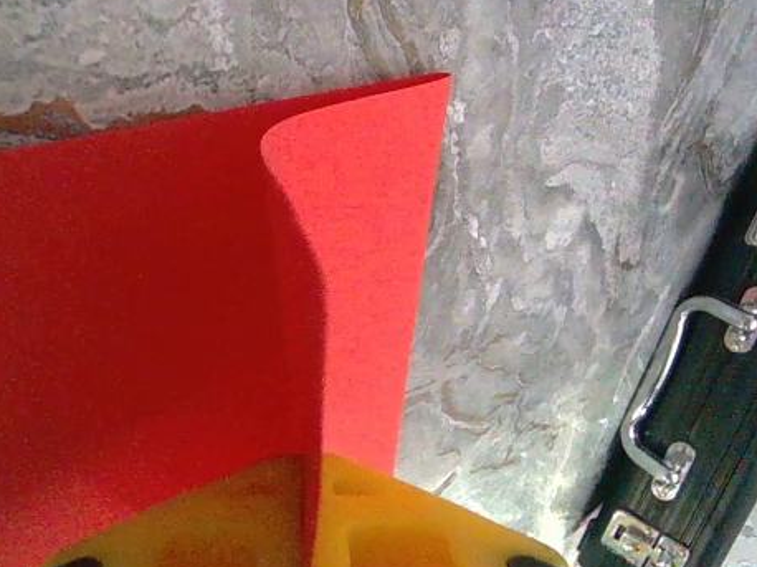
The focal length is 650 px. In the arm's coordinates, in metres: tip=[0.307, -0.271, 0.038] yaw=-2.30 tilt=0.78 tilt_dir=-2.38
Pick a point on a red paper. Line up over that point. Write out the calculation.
Red paper: at (111, 319)
Going straight down, the gripper lands at: (207, 415)
Error right in the image ≈ -0.013 m
Error up in the image ≈ 0.026 m
Image right, in the arm's axes = (cos(yaw), sin(yaw)) = (cos(-2.30), sin(-2.30)) = (-0.666, -0.746)
Image up, in the arm's axes = (-sin(yaw), cos(yaw)) = (0.746, -0.666)
Move = error right * image right + error up * image up = -0.013 * (-0.666, -0.746) + 0.026 * (0.746, -0.666) = (0.028, -0.008) m
New position = tip + move = (0.307, -0.271) + (0.028, -0.008) = (0.335, -0.279) m
Distance to move = sqrt(0.028^2 + (-0.008)^2) = 0.029 m
Lined up already (within 0.02 m)? 0.029 >= 0.02, so no
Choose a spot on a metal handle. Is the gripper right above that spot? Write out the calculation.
Metal handle: at (670, 470)
Going straight down, the gripper lands at: (207, 415)
Error right in the image ≈ 0.277 m
Error up in the image ≈ -0.205 m
Image right, in the arm's axes = (cos(yaw), sin(yaw)) = (cos(-2.30), sin(-2.30)) = (-0.666, -0.746)
Image up, in the arm's axes = (-sin(yaw), cos(yaw)) = (0.746, -0.666)
Move = error right * image right + error up * image up = 0.277 * (-0.666, -0.746) + (-0.205) * (0.746, -0.666) = (-0.337, -0.070) m
New position = tip + move = (0.307, -0.271) + (-0.337, -0.070) = (-0.030, -0.341) m
Distance to move = sqrt((-0.337)^2 + (-0.070)^2) = 0.344 m
Lined up (within 0.02 m)? 0.344 >= 0.02, so no
